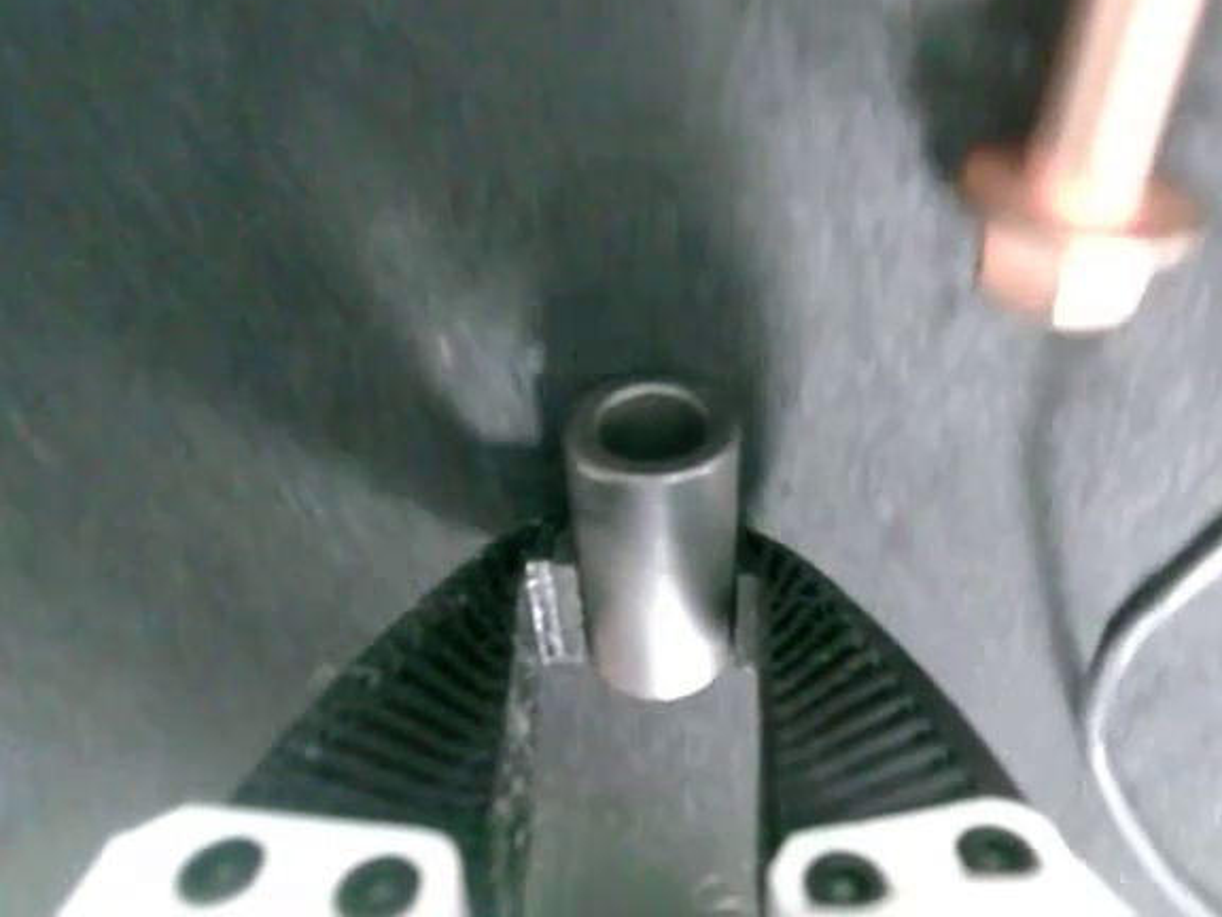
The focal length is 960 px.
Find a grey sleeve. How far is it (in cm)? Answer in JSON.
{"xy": [656, 514], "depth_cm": 10.4}
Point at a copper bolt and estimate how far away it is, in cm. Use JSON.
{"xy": [1106, 92], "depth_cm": 8.8}
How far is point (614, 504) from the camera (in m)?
0.104
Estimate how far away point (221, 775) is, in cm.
18.0
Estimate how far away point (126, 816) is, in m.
0.190
